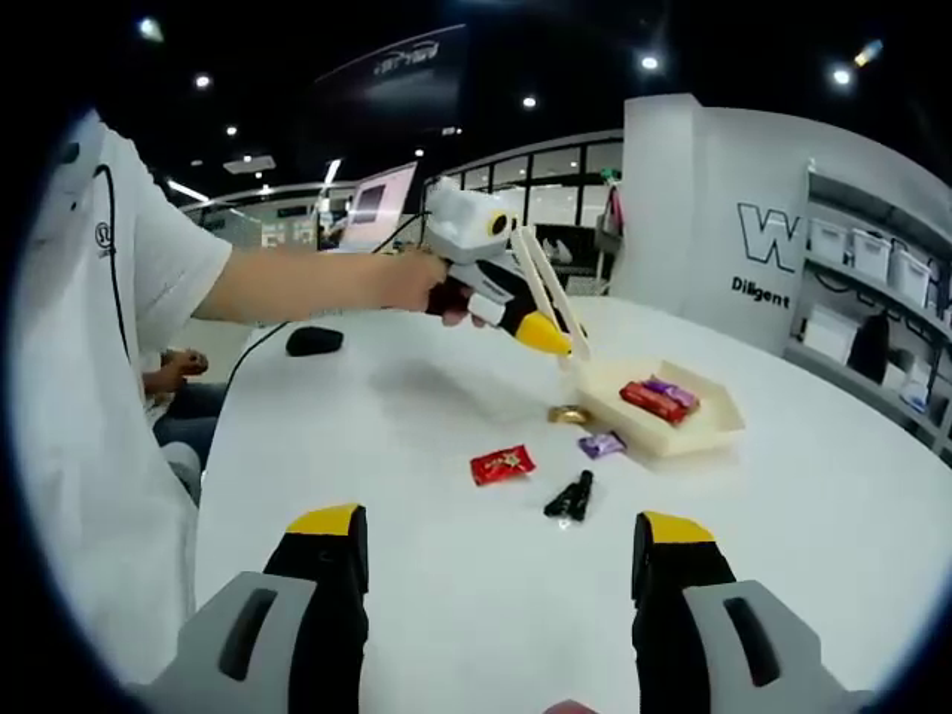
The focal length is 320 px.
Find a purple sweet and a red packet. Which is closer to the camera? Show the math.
Purple sweet: at (674, 391), depth ≈ 33.8 cm
Red packet: at (502, 466), depth ≈ 23.1 cm
Comparison: 23.1 < 33.8
Closer: red packet
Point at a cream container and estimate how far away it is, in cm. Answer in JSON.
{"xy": [677, 424], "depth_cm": 30.2}
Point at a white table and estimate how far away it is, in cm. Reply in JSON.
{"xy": [446, 595], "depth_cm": 13.8}
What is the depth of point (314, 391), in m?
0.324
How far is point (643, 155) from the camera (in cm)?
198.1
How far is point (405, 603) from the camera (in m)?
0.129
